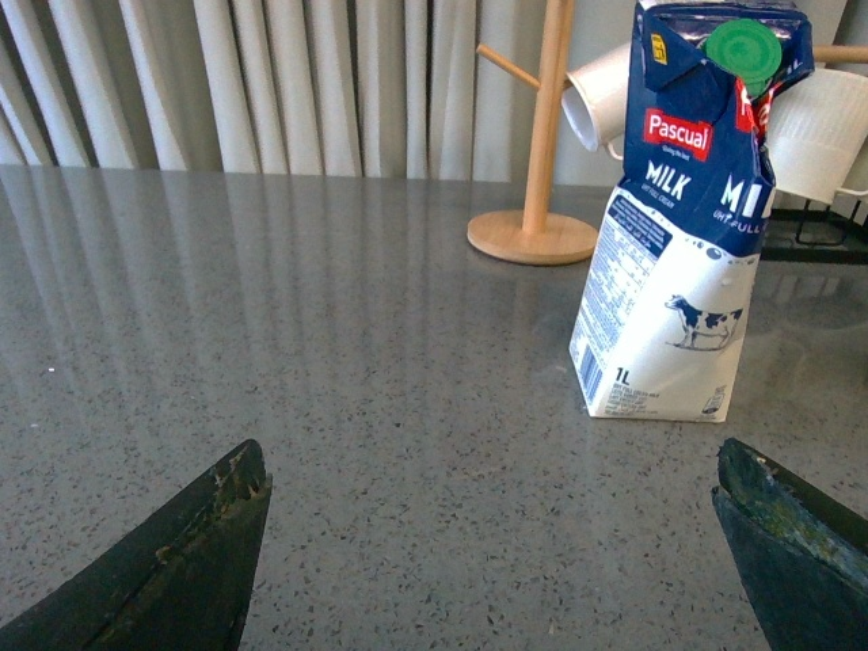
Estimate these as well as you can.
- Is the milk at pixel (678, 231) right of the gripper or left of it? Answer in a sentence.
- In the photo, the milk at pixel (678, 231) is found to the right of the gripper.
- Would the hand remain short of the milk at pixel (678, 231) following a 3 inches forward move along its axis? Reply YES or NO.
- YES
